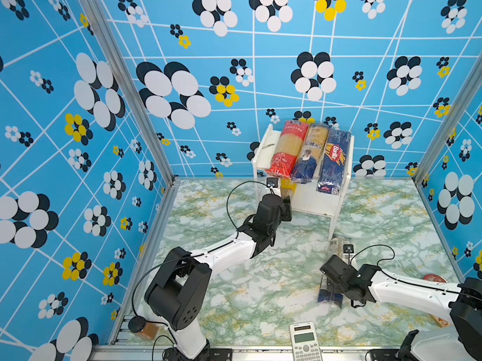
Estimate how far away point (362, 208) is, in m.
1.115
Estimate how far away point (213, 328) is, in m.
0.817
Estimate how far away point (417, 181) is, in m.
1.244
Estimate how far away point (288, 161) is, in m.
0.753
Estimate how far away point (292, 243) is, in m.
1.010
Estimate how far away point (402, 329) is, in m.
0.808
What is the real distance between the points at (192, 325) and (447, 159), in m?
1.102
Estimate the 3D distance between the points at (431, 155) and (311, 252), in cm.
67.9
